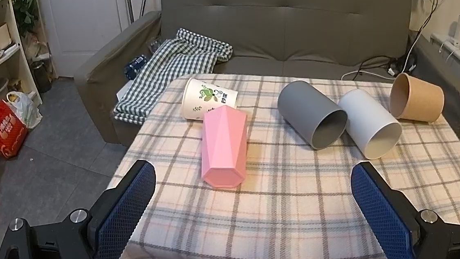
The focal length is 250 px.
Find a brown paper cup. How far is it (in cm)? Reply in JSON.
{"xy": [417, 100], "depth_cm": 36.3}
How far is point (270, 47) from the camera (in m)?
1.060
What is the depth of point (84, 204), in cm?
73.9
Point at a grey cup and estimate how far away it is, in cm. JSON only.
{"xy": [317, 118], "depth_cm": 32.5}
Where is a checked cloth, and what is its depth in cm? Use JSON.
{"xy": [292, 220], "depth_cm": 25.9}
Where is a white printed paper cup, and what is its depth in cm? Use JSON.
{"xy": [201, 96], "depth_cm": 37.4}
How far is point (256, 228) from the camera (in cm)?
25.0
